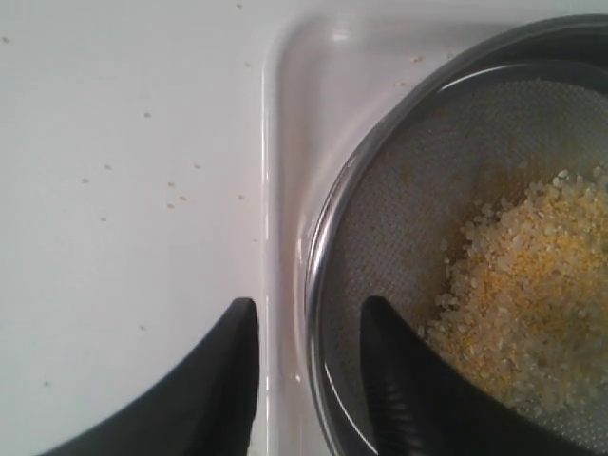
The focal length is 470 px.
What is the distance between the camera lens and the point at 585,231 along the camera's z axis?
0.202 m

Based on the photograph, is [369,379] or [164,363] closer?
[369,379]

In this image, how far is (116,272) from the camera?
191 millimetres

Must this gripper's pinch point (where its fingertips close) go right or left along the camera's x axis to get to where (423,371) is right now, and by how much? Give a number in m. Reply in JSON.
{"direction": "right", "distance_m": 0.019}

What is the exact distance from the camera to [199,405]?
71 mm

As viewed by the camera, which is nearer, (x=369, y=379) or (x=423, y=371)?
(x=423, y=371)

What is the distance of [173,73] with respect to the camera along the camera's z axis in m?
0.191

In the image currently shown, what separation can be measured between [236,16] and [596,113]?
0.540ft

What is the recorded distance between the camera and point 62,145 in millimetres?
185

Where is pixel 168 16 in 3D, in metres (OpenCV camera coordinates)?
(-0.054, -0.077, 0.190)

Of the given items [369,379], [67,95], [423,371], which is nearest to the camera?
[423,371]

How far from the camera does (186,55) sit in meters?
0.192

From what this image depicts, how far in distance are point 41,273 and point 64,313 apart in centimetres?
1.8

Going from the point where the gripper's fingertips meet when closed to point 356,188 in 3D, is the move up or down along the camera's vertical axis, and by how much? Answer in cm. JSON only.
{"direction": "up", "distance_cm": 4.0}

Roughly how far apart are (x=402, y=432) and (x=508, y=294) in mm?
142

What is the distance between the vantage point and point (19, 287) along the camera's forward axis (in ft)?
0.606

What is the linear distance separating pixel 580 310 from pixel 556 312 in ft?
0.034

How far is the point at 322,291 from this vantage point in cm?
19.9

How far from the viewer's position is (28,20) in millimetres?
181

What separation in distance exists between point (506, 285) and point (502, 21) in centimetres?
11.4

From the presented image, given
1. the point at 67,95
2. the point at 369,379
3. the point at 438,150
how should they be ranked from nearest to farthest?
the point at 369,379 < the point at 67,95 < the point at 438,150

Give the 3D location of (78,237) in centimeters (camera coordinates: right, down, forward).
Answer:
(-8.9, 1.2, 18.8)

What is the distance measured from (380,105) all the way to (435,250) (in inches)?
2.67

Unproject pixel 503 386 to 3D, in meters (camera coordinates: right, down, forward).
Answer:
(0.087, 0.078, 0.205)

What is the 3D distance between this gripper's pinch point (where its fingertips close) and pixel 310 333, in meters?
0.082

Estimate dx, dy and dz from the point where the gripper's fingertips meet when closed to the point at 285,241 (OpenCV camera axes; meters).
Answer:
(-0.009, -0.017, 0.076)

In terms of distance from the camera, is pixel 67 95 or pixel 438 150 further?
pixel 438 150
